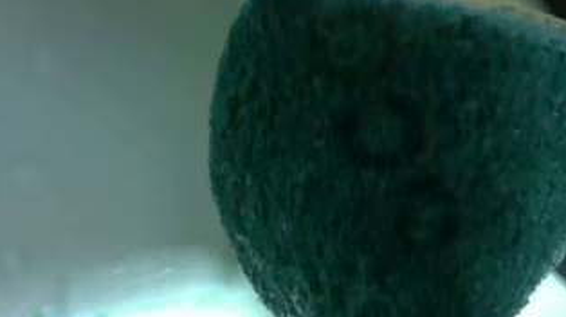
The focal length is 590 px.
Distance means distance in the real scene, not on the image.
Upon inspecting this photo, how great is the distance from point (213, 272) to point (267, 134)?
4.1cm

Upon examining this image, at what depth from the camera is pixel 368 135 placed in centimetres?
7.3

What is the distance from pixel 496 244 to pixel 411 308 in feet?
0.044

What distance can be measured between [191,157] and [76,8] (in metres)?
0.029

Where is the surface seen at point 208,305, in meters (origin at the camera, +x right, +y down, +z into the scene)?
(-0.013, 0.028, 0.114)

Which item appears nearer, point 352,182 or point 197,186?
point 352,182

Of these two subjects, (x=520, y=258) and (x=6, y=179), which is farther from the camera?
(x=6, y=179)

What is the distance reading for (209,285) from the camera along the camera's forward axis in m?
0.113

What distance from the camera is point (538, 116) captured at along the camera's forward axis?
69mm

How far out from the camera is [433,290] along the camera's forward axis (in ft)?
0.233

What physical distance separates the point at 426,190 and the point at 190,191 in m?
0.049

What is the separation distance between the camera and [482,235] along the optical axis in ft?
0.230

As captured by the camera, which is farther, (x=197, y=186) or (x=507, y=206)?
(x=197, y=186)

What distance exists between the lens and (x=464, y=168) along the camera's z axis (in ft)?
0.229

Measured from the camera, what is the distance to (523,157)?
0.228ft

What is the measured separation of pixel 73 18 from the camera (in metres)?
0.094

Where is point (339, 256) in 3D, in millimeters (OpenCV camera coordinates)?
(7, 13, 76)

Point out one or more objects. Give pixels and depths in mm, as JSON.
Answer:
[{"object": "green sponge", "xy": [415, 204], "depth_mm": 71}]
